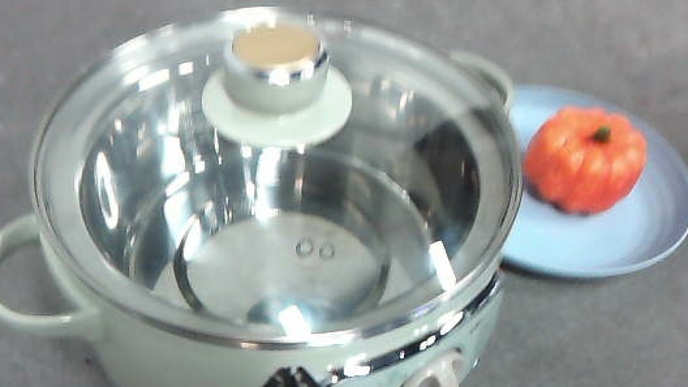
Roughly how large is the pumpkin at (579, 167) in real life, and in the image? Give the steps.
Physical size ~ 7.6 cm
Endpoints: (560, 207), (607, 113)
Apparent size = sqrt((607 - 560)**2 + (207 - 113)**2) = 105 px
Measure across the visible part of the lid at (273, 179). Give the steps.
Physical size ~ 23.4 cm
Endpoints: (40, 141), (511, 218)
Apparent size = sqrt((511 - 40)**2 + (218 - 141)**2) = 477 px
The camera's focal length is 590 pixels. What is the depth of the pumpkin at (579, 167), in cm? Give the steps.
Depth = focal length * physical size / apparent size = 590 * 7.6 / 105 = 42.7 cm
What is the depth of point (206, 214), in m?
0.391
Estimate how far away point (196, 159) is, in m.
0.374
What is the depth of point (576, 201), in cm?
43.3
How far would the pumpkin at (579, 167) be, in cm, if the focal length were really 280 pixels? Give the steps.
Depth = focal length * physical size / apparent size = 280 * 7.6 / 105 = 20.3 cm
